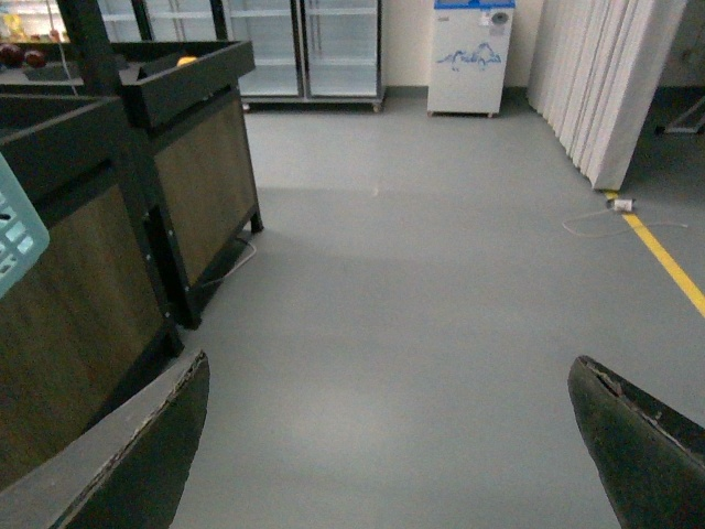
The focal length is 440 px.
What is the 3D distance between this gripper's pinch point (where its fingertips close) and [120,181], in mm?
1059

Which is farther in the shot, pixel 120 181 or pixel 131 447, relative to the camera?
pixel 120 181

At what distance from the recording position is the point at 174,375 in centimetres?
8.6

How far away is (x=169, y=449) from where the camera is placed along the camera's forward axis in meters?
0.081

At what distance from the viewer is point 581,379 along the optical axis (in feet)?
0.314

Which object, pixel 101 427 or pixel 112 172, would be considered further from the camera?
pixel 112 172

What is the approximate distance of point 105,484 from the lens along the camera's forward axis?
0.210 feet

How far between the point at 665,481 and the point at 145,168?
3.853ft

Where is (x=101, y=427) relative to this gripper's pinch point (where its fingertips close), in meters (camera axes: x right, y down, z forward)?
(-0.050, 0.004, -0.027)

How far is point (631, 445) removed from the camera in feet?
0.263

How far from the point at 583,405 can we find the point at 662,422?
20 millimetres

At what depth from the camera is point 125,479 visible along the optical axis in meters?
0.069

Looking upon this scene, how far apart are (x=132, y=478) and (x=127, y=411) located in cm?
1.1

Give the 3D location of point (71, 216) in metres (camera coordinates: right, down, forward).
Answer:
(-0.553, -0.105, 0.855)

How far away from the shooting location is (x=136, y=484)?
7.2 centimetres

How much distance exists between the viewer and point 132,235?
1.043 metres

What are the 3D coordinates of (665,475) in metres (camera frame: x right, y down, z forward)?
(0.053, 0.035, 0.073)

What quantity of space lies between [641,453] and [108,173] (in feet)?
3.534

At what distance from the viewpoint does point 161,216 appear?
112.2 centimetres

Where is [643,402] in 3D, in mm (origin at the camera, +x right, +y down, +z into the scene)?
(54, 25, 81)

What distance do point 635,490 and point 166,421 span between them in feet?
0.285

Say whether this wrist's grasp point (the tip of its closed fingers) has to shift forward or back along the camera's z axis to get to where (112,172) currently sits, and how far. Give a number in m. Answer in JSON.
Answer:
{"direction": "forward", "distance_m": 0.863}
